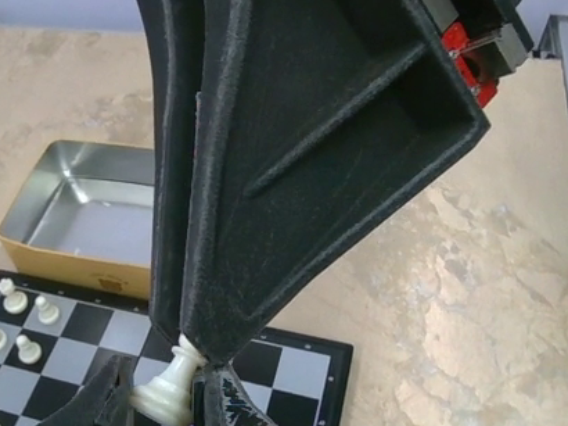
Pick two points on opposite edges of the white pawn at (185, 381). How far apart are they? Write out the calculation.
True size ≈ 1.7 cm
Edges: (153, 418), (204, 360)
Size in pixels = √((204 - 153)² + (418 - 360)²) = 77 px
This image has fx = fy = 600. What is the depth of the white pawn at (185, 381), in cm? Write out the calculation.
Depth = focal length · true size / size in pixels = 600 · 1.7 / 77 = 13.2 cm
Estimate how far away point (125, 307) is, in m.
0.45
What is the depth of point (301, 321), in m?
0.44
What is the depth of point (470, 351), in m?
0.41
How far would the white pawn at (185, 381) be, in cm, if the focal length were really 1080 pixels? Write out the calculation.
Depth = focal length · true size / size in pixels = 1080 · 1.7 / 77 = 23.8 cm
